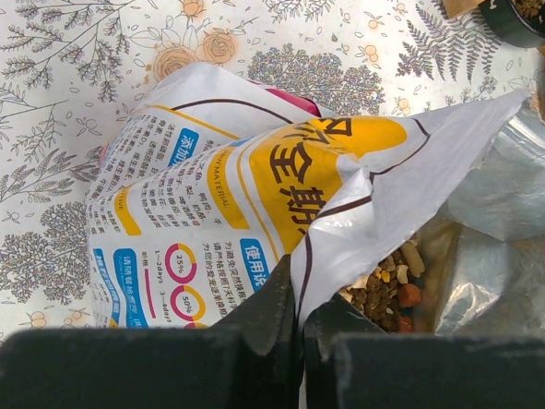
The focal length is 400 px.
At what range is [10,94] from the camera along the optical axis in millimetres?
335

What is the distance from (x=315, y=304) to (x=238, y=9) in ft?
1.075

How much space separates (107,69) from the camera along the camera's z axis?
34.3 cm

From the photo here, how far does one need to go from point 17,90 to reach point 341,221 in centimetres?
33.2

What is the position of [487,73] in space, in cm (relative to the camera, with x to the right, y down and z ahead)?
(22.3, -13.6, 39.5)

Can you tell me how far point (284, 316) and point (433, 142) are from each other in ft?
0.250

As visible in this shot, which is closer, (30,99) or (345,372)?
(345,372)

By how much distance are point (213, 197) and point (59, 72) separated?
24.3 centimetres

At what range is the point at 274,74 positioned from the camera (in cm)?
36.4

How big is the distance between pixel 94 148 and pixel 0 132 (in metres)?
0.070

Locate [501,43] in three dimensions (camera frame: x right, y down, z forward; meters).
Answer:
(0.238, -0.167, 0.394)

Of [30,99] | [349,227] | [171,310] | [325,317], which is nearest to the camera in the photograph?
[325,317]

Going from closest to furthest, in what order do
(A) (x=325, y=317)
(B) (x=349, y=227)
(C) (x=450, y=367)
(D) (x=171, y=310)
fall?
(C) (x=450, y=367) → (A) (x=325, y=317) → (B) (x=349, y=227) → (D) (x=171, y=310)

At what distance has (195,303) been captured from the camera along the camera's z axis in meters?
0.201

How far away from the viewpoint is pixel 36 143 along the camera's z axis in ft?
1.117

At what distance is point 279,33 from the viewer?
361 mm

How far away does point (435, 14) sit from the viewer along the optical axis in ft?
1.249

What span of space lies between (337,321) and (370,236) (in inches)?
1.25

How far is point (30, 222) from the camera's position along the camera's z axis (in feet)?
1.133

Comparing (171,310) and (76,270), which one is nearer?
(171,310)

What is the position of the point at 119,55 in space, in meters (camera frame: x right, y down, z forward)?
(-0.127, -0.124, 0.344)

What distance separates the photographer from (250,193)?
0.161m
